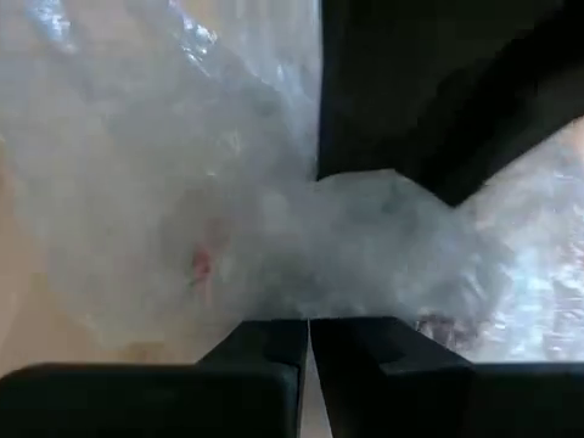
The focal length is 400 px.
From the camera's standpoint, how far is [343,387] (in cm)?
7.1

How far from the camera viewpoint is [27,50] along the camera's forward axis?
18.6 cm

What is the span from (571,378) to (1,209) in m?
0.21

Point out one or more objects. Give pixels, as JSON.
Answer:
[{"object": "wrap", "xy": [360, 224]}]

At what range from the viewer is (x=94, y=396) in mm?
33

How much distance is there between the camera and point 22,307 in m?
0.17

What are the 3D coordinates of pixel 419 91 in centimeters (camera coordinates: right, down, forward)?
(2.2, -2.2, 6.9)

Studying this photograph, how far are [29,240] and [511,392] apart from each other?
0.20 meters

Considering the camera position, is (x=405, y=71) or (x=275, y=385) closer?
(x=275, y=385)

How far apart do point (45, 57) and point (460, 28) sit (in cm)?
19.8

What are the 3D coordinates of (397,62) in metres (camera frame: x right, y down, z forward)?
(0.018, -0.026, 0.066)

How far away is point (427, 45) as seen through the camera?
0.06m

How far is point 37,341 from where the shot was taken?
167mm

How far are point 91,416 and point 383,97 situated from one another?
66 millimetres

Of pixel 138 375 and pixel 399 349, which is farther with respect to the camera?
pixel 399 349

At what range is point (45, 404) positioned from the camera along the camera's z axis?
33 millimetres

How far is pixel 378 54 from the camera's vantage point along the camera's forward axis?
0.218ft
